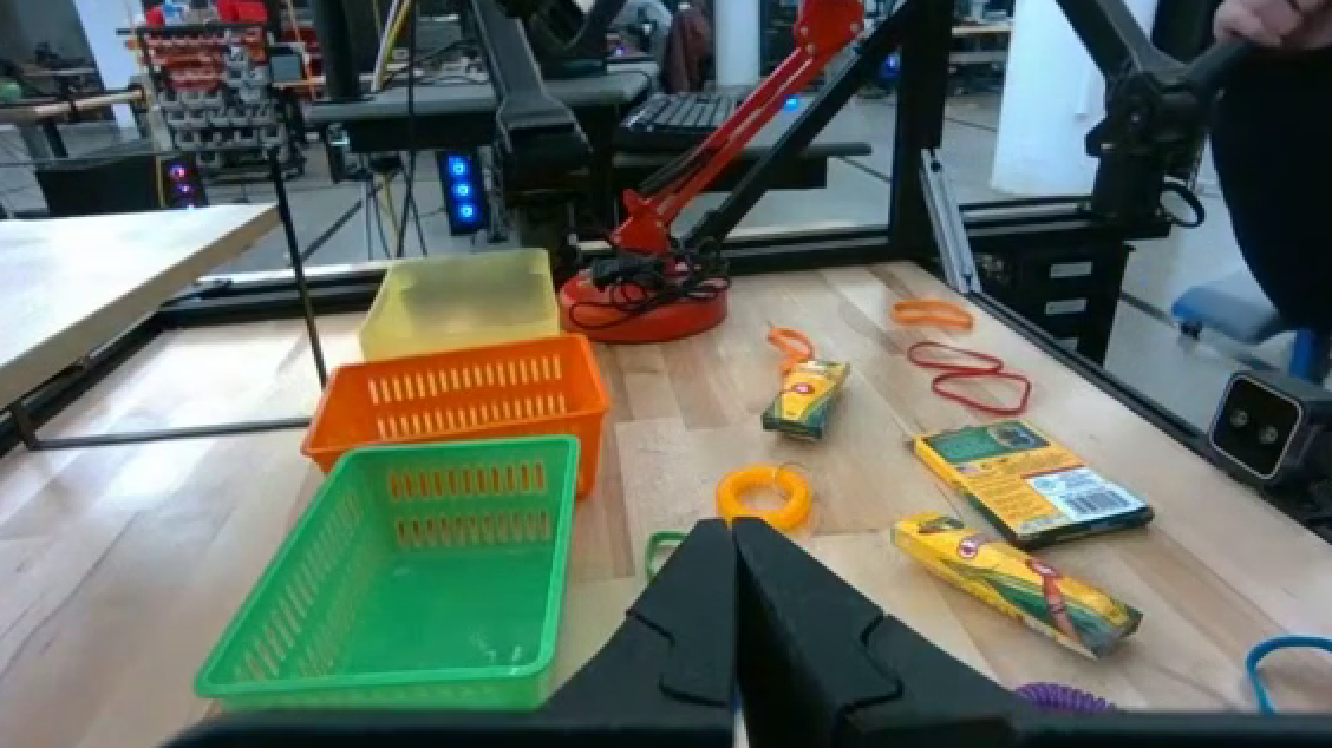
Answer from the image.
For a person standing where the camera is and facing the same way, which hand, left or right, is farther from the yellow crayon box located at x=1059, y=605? Left
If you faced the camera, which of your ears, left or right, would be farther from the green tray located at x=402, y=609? Left
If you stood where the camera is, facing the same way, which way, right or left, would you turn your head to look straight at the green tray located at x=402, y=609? Left
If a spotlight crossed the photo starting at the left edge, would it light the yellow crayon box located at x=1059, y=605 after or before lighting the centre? After
